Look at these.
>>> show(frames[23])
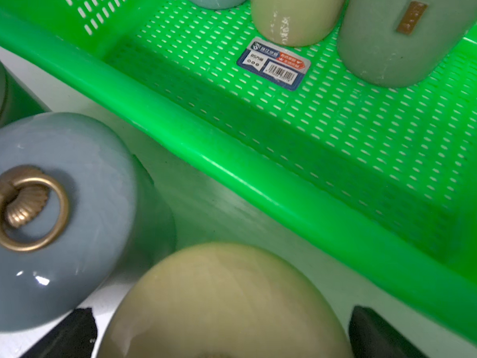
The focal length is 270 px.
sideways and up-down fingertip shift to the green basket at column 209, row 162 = 0.4 centimeters to the left and 4.8 centimeters up
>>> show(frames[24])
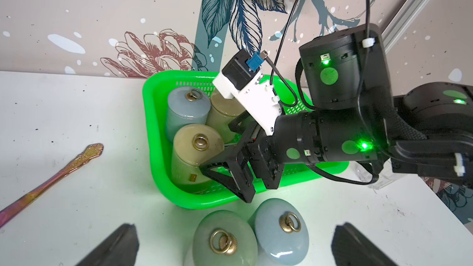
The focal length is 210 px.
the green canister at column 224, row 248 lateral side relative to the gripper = left
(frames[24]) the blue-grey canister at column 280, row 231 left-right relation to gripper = right
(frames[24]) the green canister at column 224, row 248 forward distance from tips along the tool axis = 8.3 centimeters
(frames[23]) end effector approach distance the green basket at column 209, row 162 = 2.0 centimeters
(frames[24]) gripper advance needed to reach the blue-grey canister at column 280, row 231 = 11.6 centimeters
